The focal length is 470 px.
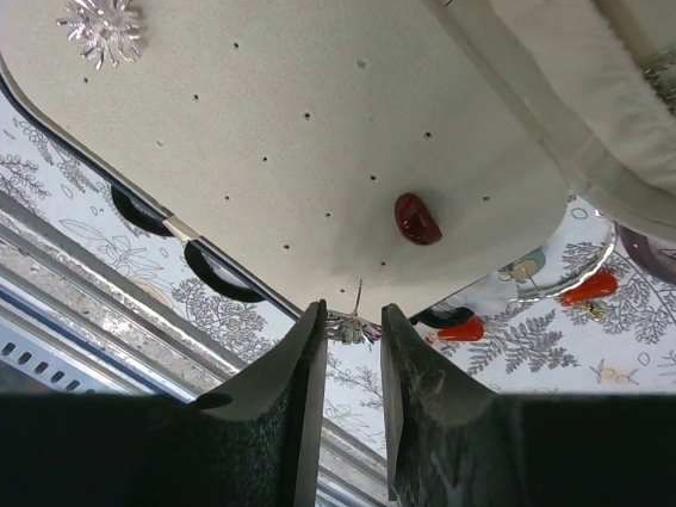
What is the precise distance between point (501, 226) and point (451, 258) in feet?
0.06

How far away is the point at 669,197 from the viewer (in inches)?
4.35

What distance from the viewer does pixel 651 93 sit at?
0.281ft

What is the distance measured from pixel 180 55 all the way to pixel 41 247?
6.23 inches

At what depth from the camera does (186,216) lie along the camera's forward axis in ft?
0.52

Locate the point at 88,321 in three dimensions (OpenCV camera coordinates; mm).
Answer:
(-138, 38, 264)

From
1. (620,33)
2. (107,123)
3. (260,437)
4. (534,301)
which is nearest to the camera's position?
(260,437)

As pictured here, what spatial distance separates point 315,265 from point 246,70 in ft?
0.22

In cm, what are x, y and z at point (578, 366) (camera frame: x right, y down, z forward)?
(11.5, 5.4, 21.8)

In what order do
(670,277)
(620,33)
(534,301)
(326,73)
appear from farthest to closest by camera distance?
(534,301) > (670,277) > (326,73) > (620,33)

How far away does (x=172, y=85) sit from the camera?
130 mm

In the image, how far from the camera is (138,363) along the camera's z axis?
11.07 inches

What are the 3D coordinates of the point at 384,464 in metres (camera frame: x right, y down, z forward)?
(0.031, 0.140, 0.308)

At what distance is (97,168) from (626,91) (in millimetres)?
152

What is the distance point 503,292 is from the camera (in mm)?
181

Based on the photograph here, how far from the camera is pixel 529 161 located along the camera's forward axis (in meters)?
0.12

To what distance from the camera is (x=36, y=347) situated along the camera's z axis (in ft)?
0.94

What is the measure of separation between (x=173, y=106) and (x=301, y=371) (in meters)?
0.09

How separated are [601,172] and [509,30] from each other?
4.6 centimetres

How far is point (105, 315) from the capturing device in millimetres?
257

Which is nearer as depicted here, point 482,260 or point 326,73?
point 326,73

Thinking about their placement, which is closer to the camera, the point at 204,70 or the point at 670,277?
the point at 204,70
